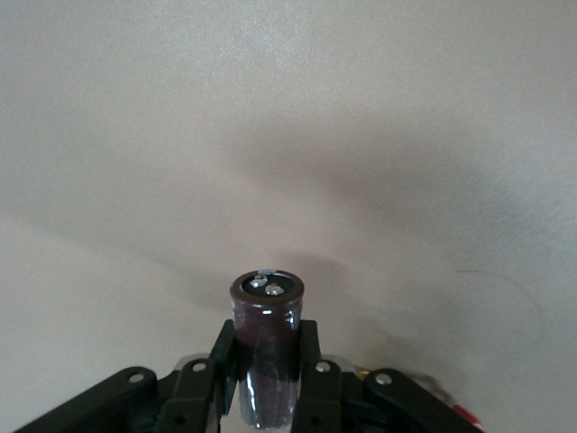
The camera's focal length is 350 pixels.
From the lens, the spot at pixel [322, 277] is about 200 millimeters away.
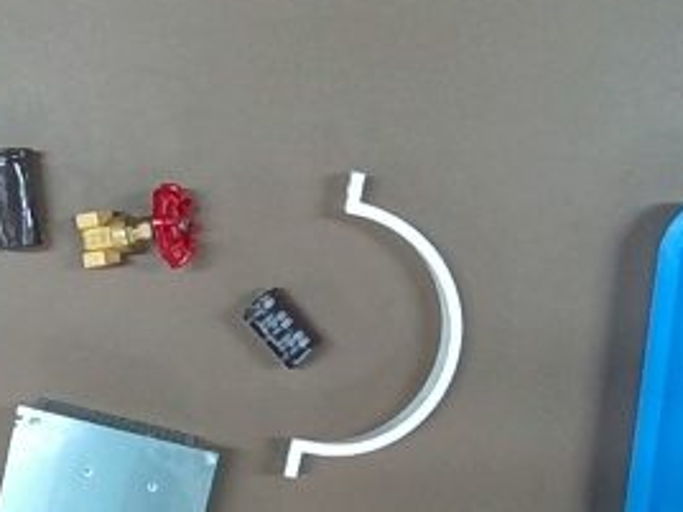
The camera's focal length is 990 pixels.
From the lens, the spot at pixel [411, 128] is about 649 millimeters away.
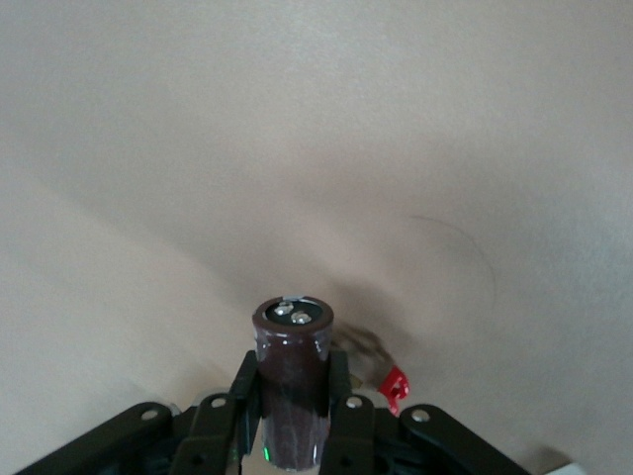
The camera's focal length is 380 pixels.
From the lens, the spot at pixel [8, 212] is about 247 millimeters away.
